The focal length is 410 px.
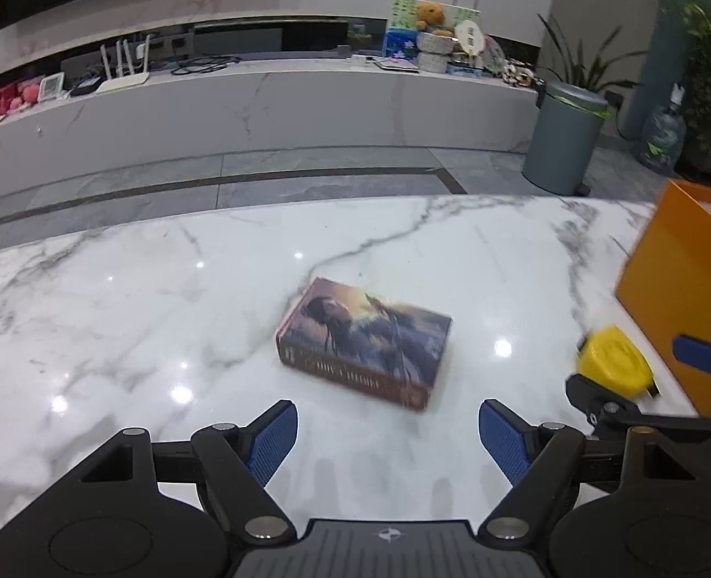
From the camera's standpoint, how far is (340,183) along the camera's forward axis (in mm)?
1230

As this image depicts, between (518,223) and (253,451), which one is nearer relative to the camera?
(253,451)

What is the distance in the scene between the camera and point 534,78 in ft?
4.769

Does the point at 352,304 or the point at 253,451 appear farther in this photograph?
the point at 352,304

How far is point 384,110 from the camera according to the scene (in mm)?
1388

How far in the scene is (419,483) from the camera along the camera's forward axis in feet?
0.575

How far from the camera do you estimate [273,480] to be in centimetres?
17.3

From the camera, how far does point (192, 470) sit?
0.089 m

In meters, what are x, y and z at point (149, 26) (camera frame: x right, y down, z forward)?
(-0.779, -0.974, 1.158)

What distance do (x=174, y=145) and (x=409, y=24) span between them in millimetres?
985

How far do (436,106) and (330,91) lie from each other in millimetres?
401

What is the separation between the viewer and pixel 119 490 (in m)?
0.063

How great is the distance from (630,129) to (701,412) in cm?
243.0

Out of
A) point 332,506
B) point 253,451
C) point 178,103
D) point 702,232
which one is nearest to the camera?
point 253,451

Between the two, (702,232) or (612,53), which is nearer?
(702,232)

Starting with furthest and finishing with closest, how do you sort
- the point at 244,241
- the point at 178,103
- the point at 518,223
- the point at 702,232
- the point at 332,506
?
the point at 178,103
the point at 518,223
the point at 244,241
the point at 702,232
the point at 332,506

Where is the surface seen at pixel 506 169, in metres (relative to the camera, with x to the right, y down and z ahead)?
(0.565, -0.462, 1.448)

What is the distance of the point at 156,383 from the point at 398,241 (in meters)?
0.206

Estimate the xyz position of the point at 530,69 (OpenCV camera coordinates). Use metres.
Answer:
(0.740, -0.979, 1.505)

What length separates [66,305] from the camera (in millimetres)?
246

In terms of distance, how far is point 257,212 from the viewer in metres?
0.343

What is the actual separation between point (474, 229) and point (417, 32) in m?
1.403

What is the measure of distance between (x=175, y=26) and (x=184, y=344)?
151.0 centimetres
